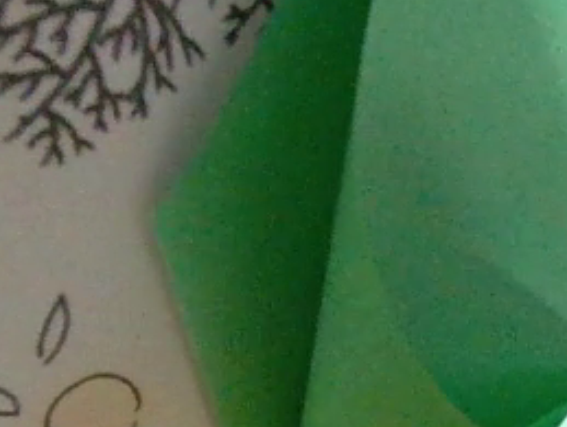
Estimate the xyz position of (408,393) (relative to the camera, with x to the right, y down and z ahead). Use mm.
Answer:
(11, 16, 77)

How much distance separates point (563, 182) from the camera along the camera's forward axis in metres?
0.08

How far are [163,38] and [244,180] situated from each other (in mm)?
12

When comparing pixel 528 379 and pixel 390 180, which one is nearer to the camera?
pixel 390 180

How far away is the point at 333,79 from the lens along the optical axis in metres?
0.06

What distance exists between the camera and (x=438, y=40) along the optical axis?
67 mm

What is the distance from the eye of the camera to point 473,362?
0.278 ft

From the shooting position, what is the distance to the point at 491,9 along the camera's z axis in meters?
0.07

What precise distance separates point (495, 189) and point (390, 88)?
1.7cm

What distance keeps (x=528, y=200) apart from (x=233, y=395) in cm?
3.3

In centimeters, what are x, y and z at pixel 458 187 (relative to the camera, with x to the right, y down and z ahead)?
(1.5, -0.2, 7.4)

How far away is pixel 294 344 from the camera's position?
0.07 m

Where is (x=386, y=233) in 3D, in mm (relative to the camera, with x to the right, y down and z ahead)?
(9, 2, 72)

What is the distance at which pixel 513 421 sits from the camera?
92 millimetres

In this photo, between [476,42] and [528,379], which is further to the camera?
[528,379]

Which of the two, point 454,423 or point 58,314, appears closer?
point 58,314

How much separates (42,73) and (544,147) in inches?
1.79

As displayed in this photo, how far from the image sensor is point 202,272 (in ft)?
0.21

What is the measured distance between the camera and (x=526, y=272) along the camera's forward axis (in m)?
0.08
